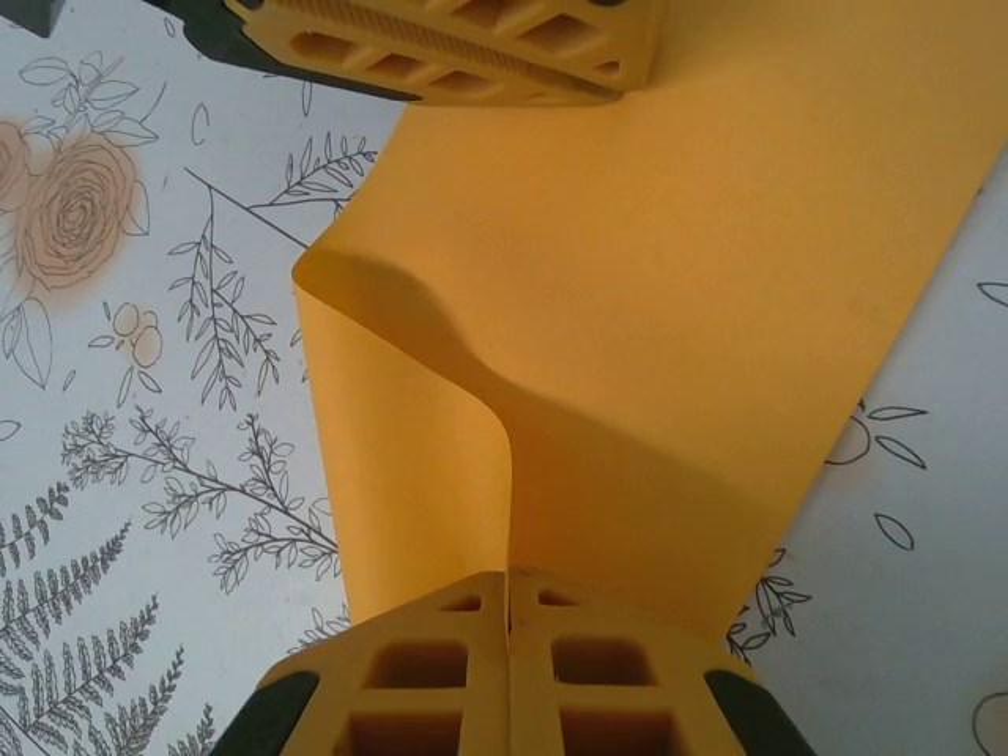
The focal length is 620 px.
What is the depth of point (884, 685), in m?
0.084
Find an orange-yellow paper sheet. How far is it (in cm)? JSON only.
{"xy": [600, 329], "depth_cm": 9.8}
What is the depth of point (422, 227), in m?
0.112
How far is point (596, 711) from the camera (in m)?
0.059
